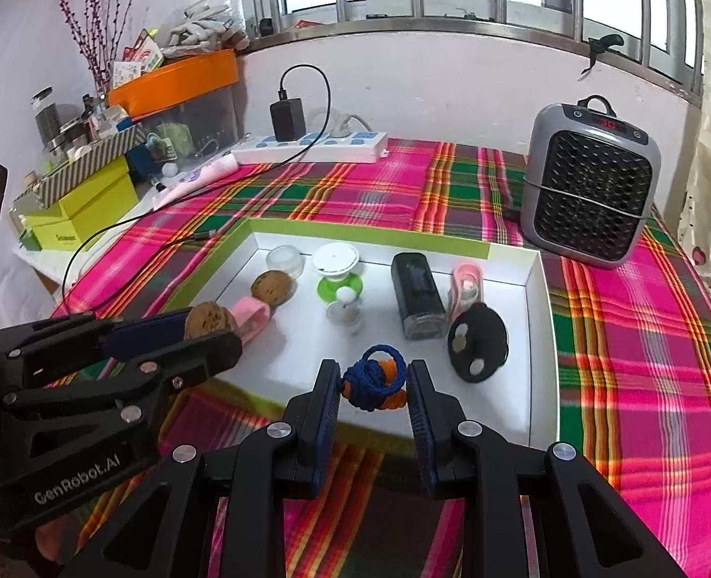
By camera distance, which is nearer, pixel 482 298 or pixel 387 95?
pixel 482 298

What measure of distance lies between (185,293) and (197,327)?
89 millimetres

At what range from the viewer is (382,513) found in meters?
0.124

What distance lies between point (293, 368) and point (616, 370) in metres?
0.216

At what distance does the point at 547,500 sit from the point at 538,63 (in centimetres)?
57.0

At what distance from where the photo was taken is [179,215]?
0.365 metres

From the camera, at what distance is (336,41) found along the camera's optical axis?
0.441 metres

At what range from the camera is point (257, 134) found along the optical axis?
62.3 cm

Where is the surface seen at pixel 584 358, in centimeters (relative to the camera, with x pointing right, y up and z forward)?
(15.3, -4.7, 16.8)

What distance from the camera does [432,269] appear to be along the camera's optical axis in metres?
0.233

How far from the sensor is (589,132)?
6.35 inches

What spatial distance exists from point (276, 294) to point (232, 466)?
0.153m

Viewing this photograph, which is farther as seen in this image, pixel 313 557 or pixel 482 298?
pixel 482 298

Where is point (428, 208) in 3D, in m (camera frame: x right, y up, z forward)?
(0.074, 0.082, 0.308)

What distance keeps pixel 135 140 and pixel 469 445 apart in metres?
0.586

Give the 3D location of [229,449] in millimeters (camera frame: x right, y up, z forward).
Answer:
(-35, -44, 75)

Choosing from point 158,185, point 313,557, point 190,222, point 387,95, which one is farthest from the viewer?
point 387,95

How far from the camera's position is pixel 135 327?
123 millimetres

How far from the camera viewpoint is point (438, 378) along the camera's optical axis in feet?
0.574

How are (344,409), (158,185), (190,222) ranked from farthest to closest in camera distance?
(158,185)
(190,222)
(344,409)

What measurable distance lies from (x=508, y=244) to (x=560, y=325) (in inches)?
3.68

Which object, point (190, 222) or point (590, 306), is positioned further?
point (190, 222)

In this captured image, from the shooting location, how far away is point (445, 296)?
0.713ft
